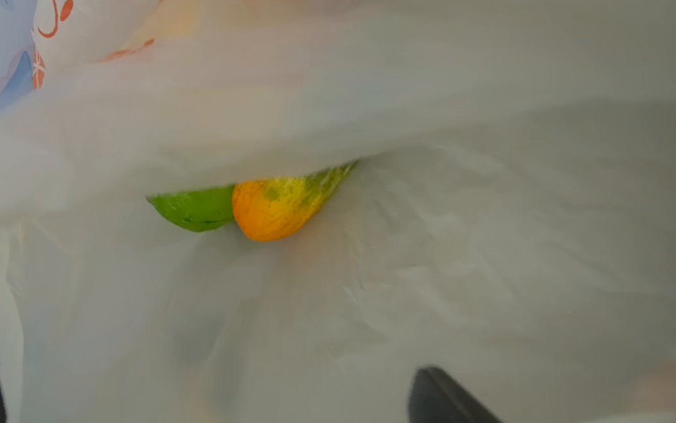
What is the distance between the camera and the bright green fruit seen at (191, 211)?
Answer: 243 millimeters
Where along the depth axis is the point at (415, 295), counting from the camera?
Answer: 195 millimeters
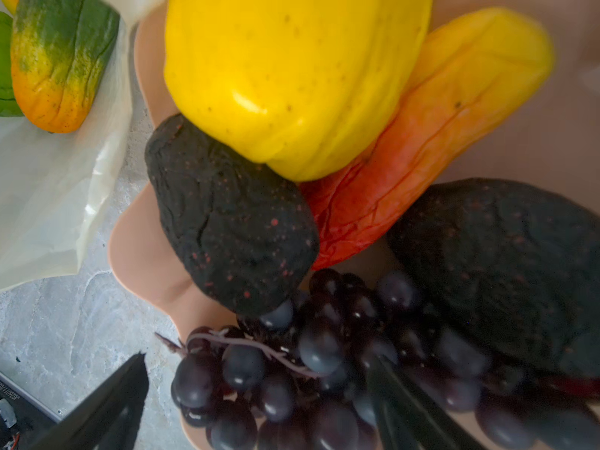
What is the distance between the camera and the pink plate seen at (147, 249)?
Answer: 124 millimeters
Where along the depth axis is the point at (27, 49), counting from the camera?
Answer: 134 millimeters
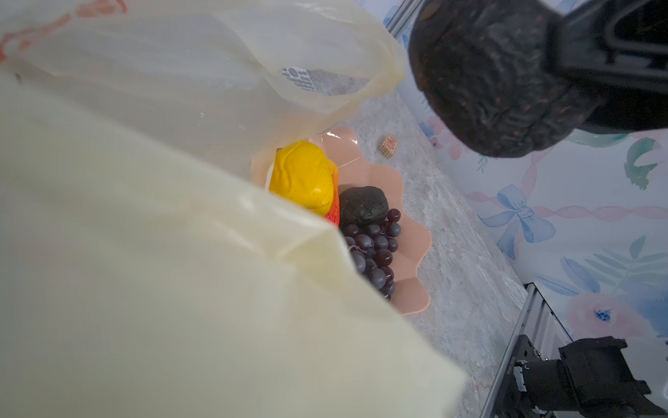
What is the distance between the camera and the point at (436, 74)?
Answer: 104 millimeters
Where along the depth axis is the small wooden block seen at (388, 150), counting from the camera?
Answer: 545 millimeters
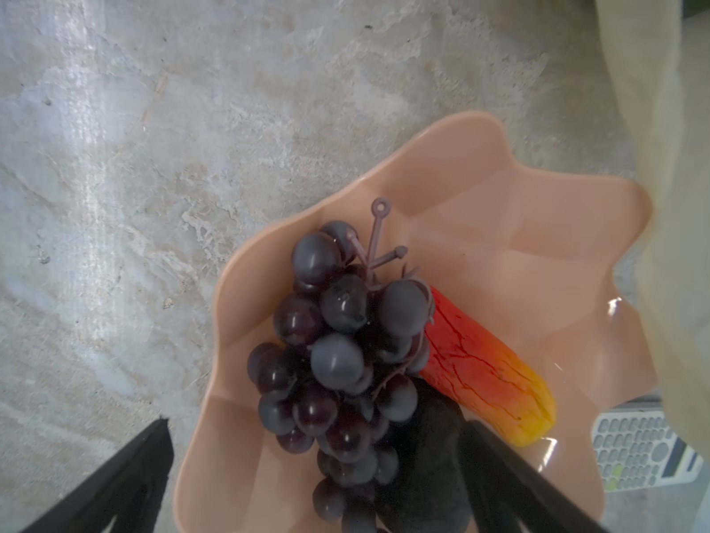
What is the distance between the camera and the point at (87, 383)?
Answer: 147 millimeters
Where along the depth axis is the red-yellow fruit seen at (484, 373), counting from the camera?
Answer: 171 millimeters
